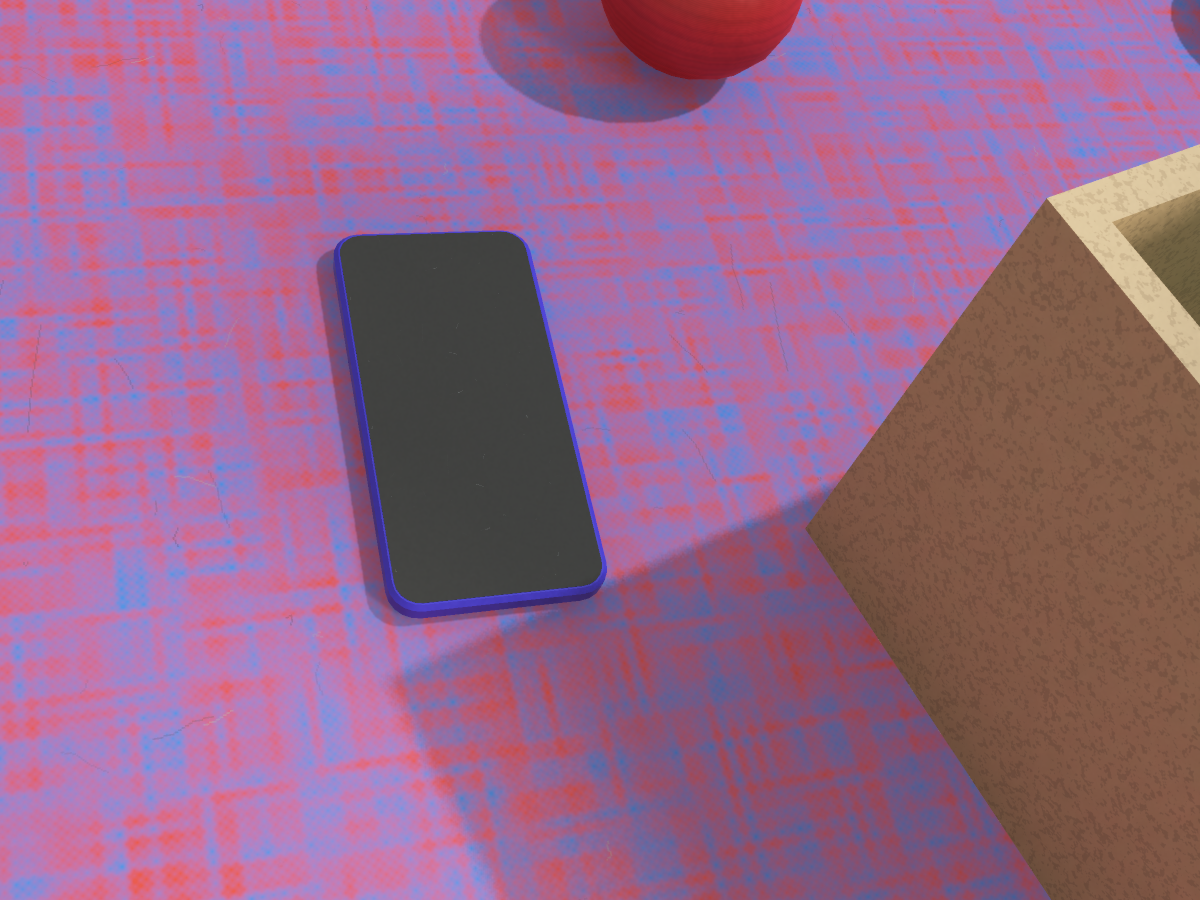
is the spot at pixel 729,254 behind the phone at pixel 464,425 depth-wise
Reply YES or NO.

YES

Estimate the distance from the camera to the spot at pixel 670,303.

~20.5 in

Between the spot at pixel 1026,347 and the phone at pixel 464,425, what's the distance?

~7.2 in

Out of the spot at pixel 194,322 and the spot at pixel 771,209, which one is the farther away?

the spot at pixel 771,209

From the camera, how far is the spot at pixel 1026,347?

~14.4 in

